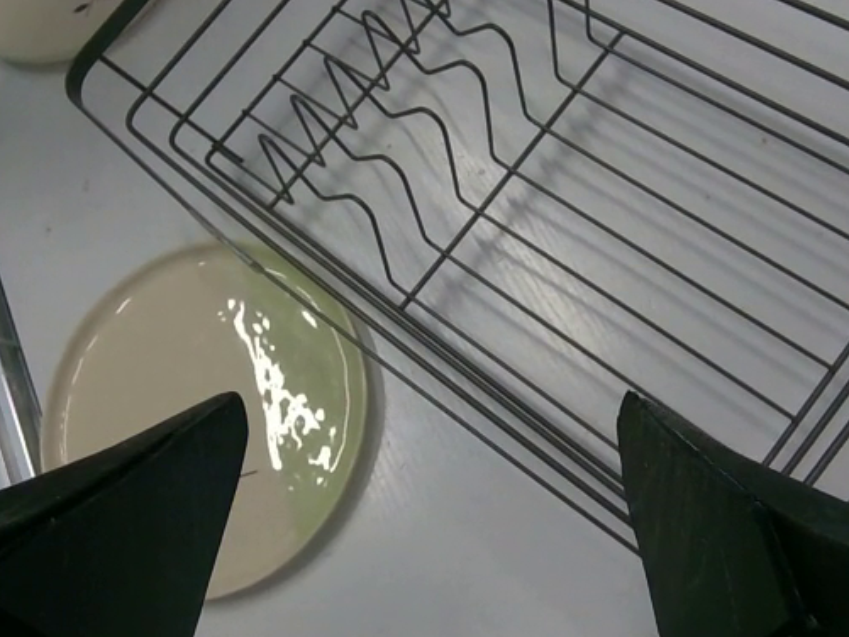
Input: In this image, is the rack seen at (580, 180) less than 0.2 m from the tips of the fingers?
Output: Nope.
